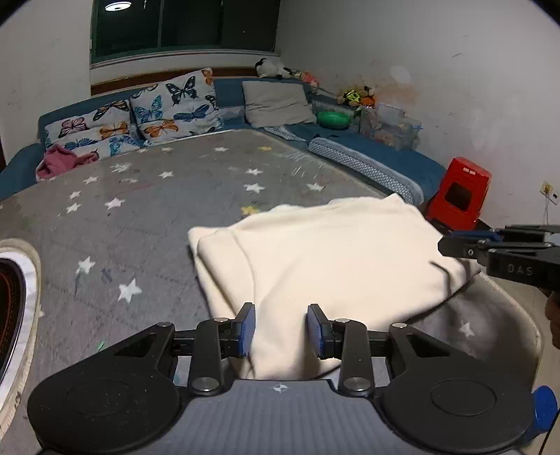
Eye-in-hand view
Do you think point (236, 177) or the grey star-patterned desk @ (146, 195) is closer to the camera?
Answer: the grey star-patterned desk @ (146, 195)
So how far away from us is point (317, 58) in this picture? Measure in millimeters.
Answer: roughly 2070 millimeters
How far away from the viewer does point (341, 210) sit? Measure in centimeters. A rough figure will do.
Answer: roughly 27 centimeters
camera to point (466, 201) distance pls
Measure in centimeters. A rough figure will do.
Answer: roughly 130 centimeters
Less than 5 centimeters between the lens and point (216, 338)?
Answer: nope
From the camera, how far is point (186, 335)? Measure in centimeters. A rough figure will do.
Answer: roughly 9 centimeters
